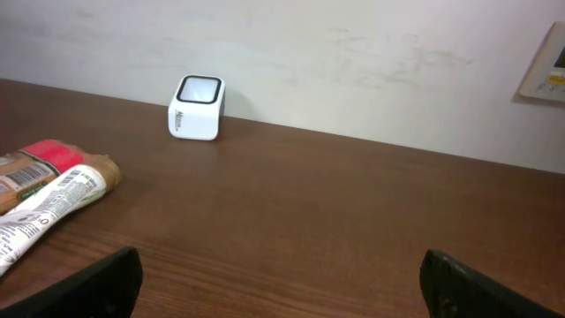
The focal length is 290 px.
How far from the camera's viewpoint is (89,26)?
608mm

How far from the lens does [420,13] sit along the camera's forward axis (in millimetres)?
499

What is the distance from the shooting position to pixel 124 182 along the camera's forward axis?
401mm

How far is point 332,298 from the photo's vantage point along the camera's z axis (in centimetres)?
27.9

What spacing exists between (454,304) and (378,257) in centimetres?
27.3

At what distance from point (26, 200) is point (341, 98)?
51.9cm

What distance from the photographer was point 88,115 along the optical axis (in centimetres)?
57.8

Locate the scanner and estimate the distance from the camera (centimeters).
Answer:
(196, 107), 51.2 centimeters

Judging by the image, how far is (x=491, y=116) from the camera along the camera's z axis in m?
0.558

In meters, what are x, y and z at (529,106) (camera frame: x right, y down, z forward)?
(0.474, -0.098, 0.539)

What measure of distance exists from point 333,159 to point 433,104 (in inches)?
9.28

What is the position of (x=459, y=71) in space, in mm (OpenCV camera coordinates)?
(336, -161, 532)

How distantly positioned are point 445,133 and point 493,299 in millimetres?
609

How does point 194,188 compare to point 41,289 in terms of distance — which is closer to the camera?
point 41,289

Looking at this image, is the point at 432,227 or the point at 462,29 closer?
the point at 432,227

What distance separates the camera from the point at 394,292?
292 millimetres

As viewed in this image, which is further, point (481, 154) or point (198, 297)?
point (481, 154)

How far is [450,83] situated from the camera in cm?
54.3
